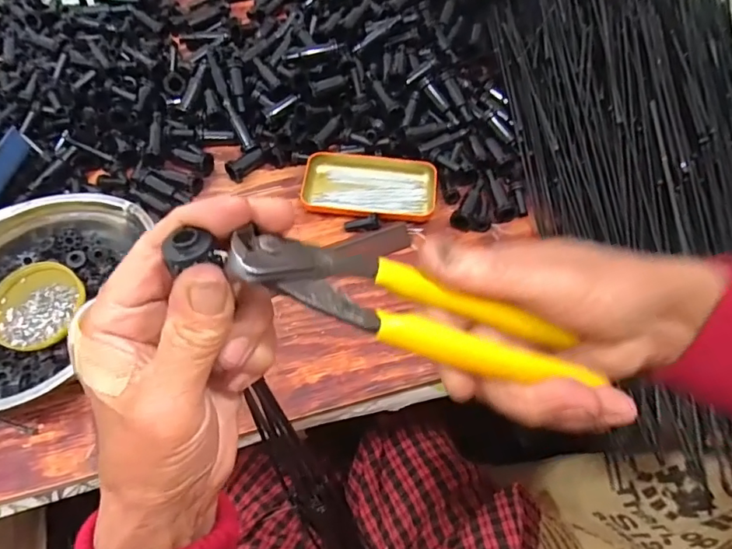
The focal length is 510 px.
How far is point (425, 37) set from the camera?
25.66 inches

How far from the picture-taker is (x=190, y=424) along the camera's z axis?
184 millimetres

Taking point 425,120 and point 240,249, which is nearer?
point 240,249

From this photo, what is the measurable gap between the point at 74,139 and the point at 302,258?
0.495 metres

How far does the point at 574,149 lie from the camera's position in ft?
1.904

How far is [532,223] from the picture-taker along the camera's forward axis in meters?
0.556

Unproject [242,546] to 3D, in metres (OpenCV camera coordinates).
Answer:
(-0.140, 0.306, 0.567)

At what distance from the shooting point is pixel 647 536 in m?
0.657

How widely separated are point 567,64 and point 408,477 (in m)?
0.541

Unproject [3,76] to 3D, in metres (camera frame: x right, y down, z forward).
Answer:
(-0.444, -0.242, 0.604)

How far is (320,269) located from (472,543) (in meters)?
0.461

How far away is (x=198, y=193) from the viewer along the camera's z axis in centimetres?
57.3

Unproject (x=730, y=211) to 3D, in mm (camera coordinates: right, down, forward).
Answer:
(372, -65, 536)

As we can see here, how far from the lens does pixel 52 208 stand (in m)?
0.490

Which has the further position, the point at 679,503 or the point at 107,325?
the point at 679,503

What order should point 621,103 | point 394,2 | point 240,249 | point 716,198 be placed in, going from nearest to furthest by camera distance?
point 240,249 → point 716,198 → point 621,103 → point 394,2

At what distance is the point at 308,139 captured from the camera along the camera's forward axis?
584mm

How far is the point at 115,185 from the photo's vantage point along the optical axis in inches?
21.89

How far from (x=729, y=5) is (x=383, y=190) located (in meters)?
0.538

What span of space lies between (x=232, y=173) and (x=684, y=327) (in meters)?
0.467

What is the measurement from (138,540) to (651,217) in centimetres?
52.8

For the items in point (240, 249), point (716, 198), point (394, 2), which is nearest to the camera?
point (240, 249)
